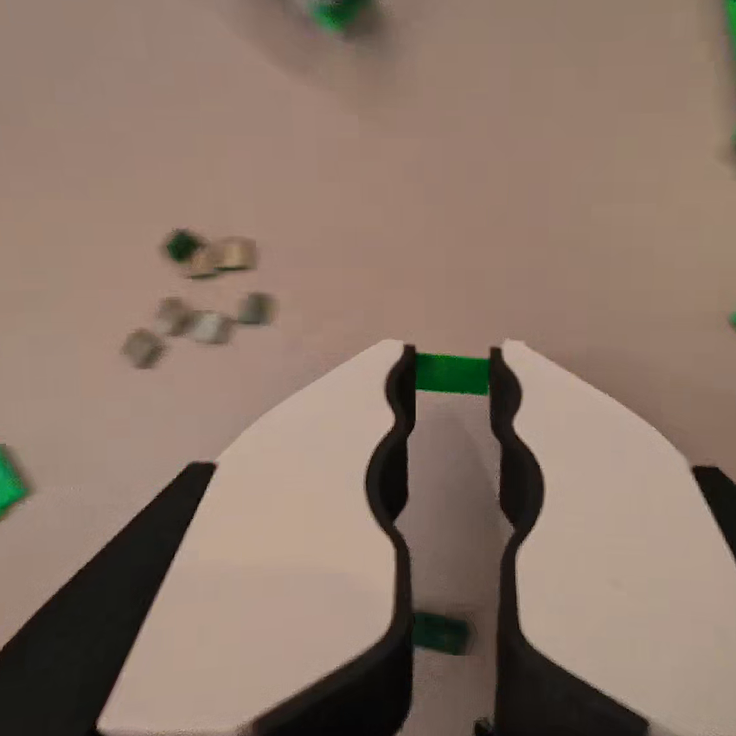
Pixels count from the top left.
The grey table near [54, 107]: how much farther than the thin green plate near [451, 371]? (Unit: centimeters)
7.0 cm
Taking depth into account, what's the distance between the thin green plate near [451, 371] and the grey table near [54, 107]? (Unit: centimeters)
14.5 cm
Camera distance of the spot at pixel [728, 339]? (Unit: centimeters)
16.6 cm
Estimate the distance between the camera and the spot at pixel [435, 248]. (Unit: centimeters)
18.5 cm
please estimate depth for the spot at pixel [493, 118]
(Unit: centimeters)
18.6 cm
What distance is the spot at pixel [611, 380] from the camera at? (Unit: centimeters)
17.2 cm
Are the camera and the spot at pixel [111, 364] separated by more than 10 cm?
yes
The spot at pixel [715, 193] is how far from the camera? (Unit: centimeters)
17.1 cm
